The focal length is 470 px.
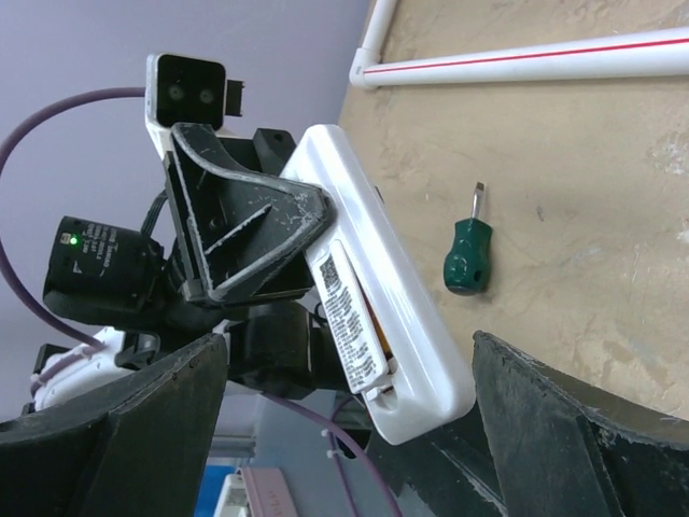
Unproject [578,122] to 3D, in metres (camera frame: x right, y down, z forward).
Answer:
(0.163, -0.095, 0.322)

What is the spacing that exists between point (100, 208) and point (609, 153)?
601mm

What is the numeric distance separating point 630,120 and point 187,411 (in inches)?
11.96

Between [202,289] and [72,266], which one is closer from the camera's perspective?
[202,289]

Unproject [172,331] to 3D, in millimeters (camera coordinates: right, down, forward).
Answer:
(-123, 52, 337)

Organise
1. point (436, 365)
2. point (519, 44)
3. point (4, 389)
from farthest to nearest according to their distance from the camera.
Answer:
1. point (4, 389)
2. point (519, 44)
3. point (436, 365)

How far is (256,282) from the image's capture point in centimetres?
21.6

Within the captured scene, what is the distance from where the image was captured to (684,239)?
24.5 centimetres

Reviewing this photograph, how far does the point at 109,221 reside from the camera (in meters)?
0.638

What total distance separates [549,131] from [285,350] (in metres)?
0.278

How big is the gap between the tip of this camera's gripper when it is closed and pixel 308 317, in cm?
30.7

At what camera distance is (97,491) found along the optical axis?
0.245 feet

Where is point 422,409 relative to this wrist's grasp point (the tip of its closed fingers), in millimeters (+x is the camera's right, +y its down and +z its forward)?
(26, 23, 9)

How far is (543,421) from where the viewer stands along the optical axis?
9.3 centimetres

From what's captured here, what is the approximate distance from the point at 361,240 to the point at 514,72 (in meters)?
0.262

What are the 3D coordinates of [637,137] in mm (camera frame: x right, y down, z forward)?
(179, -74, 280)

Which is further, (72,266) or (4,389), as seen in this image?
(4,389)

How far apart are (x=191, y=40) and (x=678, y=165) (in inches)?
23.59

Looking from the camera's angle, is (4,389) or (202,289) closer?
(202,289)

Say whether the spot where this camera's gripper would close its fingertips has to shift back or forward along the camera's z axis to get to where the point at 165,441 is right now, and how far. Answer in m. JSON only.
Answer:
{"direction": "back", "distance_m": 0.046}

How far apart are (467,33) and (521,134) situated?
156 mm

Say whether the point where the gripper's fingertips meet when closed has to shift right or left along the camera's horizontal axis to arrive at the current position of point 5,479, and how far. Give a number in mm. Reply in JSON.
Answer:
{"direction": "left", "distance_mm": 41}

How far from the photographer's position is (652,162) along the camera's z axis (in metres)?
0.269

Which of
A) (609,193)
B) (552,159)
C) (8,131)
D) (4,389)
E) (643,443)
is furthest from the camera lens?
(4,389)

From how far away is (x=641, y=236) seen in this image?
0.267 m

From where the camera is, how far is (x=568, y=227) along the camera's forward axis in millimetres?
312

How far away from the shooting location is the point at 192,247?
244 millimetres
